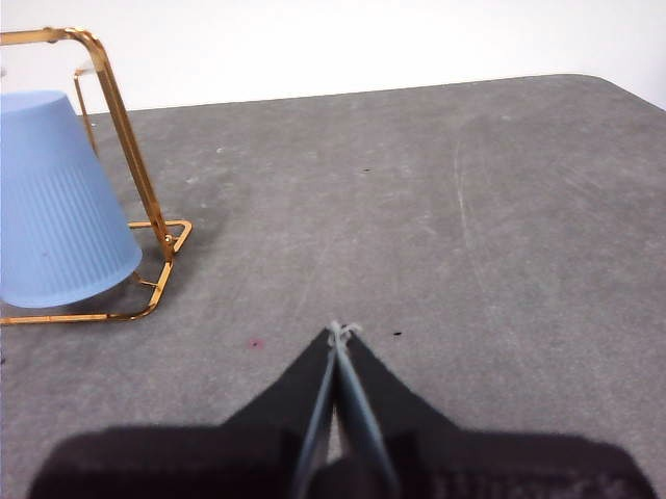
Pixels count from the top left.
Relative to the camera, the spot at pixel x=458, y=121 sits at a depth of 592 millimeters.
The range from the camera to the spot at pixel x=57, y=201 is 254 millimeters.
Of the spot at pixel x=549, y=316 and the spot at pixel x=372, y=184, the camera is farther from the spot at pixel x=372, y=184.
The estimated depth of the spot at pixel x=248, y=309 from the camera is 322 millimeters.
The estimated depth of the spot at pixel x=177, y=363 from the camera is 285 millimeters.
